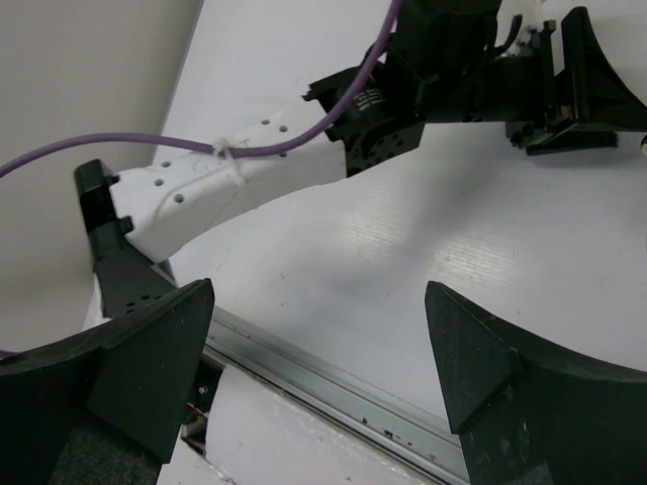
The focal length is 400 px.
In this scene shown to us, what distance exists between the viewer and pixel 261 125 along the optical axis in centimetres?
31.3

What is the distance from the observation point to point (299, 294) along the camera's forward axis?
552 millimetres

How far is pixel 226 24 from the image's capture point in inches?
28.92

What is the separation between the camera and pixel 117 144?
77.1 cm

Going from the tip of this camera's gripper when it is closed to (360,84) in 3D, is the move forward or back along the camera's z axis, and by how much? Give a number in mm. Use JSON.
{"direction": "forward", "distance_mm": 135}

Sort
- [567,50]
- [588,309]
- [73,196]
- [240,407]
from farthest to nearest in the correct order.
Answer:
1. [73,196]
2. [240,407]
3. [588,309]
4. [567,50]

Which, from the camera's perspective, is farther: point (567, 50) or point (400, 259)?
point (400, 259)

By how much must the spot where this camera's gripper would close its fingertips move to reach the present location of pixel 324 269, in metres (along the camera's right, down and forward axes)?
(-0.006, 0.021, 0.389)

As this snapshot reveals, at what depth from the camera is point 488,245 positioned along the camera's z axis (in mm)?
432

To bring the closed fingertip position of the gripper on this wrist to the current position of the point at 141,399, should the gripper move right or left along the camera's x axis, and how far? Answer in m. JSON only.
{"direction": "left", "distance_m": 0.040}

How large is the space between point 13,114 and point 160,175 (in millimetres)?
539

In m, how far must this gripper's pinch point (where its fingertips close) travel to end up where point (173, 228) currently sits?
0.189

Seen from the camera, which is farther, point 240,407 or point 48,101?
point 48,101

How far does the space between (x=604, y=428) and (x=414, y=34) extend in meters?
0.273

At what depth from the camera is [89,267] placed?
78.6 centimetres

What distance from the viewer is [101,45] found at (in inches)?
28.05

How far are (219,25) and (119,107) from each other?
24.9cm

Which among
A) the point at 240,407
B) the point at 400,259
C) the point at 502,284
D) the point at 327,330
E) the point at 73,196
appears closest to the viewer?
the point at 502,284

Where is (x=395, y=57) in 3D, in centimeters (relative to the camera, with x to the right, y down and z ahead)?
(4.8, -13.8, 29.8)

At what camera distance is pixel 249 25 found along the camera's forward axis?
700 mm

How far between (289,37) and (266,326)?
18.16 inches

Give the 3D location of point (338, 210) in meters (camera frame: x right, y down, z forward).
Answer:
(0.008, -0.039, 0.541)

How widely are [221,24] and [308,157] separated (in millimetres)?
585

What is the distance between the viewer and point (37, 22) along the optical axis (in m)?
0.635

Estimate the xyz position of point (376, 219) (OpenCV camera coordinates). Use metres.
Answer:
(0.056, -0.025, 0.508)

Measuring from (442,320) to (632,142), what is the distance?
377 mm
